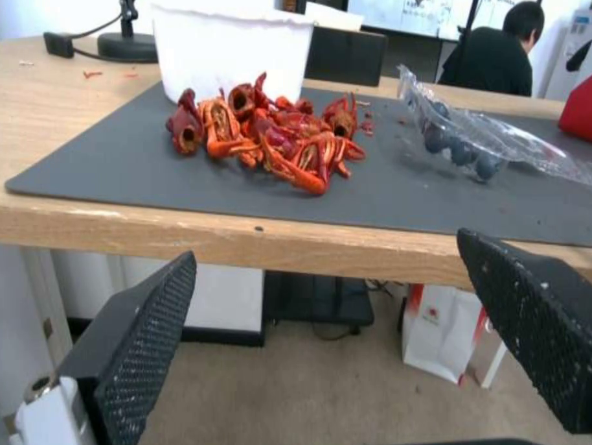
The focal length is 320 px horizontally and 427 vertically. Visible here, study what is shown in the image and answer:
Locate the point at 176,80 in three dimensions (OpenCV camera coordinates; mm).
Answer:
(-149, -133, 391)

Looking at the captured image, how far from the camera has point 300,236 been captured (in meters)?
0.215

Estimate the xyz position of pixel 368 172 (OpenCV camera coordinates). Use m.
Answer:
(0.071, -0.037, 0.308)

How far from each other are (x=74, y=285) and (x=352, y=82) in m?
0.995

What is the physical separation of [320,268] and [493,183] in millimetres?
219

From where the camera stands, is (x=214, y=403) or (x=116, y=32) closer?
(x=116, y=32)

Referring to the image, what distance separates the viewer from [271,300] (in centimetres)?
126.0

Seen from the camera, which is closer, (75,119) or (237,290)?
(75,119)

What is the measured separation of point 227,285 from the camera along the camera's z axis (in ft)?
3.582

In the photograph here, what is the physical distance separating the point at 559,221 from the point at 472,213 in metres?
0.080

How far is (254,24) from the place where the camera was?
341 mm

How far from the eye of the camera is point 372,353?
3.936 ft

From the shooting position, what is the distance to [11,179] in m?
0.226

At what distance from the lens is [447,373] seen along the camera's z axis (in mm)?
1138

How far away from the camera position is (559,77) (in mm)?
2562

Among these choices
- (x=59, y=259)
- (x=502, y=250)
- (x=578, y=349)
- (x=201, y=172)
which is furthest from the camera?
(x=59, y=259)

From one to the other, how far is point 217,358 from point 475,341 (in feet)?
2.953

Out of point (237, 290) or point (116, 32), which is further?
point (237, 290)

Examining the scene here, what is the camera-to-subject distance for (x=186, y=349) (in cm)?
113.3

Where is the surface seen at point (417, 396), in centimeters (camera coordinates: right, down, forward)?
(42.3, 45.4, 108.7)

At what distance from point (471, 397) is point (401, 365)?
9.83 inches

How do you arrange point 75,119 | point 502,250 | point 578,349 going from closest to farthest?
point 578,349
point 502,250
point 75,119

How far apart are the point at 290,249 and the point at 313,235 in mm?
18
